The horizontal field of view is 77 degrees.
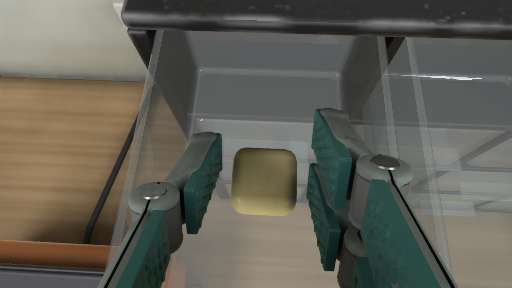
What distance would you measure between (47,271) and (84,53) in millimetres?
274

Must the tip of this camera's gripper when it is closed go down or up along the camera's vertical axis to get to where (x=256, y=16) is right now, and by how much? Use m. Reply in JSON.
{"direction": "up", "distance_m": 0.056}

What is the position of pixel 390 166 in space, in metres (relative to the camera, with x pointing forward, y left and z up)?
(0.086, -0.036, -0.006)

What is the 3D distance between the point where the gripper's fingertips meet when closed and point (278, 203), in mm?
18

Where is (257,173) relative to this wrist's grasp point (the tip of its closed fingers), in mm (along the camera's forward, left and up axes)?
(13, 3, -2)

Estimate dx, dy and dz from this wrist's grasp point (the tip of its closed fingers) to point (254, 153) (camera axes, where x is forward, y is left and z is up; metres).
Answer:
(0.017, 0.004, 0.007)

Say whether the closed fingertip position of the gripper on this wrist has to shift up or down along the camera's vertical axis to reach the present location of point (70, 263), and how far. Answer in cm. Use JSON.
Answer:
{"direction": "down", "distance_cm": 9.0}

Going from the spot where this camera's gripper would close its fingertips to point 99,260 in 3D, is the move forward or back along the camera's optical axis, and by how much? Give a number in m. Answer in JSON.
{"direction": "forward", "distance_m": 0.145}

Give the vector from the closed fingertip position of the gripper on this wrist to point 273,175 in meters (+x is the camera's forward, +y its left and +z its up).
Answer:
(0.012, -0.004, -0.003)

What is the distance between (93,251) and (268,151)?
22.0 cm

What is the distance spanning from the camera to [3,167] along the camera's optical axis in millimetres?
412

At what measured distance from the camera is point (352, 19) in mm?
112

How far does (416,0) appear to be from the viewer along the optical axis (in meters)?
0.114

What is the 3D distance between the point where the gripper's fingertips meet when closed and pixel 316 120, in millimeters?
31

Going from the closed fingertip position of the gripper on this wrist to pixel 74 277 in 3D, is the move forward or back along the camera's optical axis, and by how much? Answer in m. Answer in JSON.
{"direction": "forward", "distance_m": 0.134}

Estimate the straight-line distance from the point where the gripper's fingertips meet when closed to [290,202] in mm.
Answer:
20

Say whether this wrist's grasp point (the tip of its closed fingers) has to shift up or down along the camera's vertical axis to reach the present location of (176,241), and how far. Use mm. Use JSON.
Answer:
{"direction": "down", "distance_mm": 19}

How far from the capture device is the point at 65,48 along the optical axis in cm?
40.2

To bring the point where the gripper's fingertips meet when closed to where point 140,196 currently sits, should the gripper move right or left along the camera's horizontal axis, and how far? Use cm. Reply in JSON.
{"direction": "left", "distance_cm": 3.8}

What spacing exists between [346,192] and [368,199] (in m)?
0.014
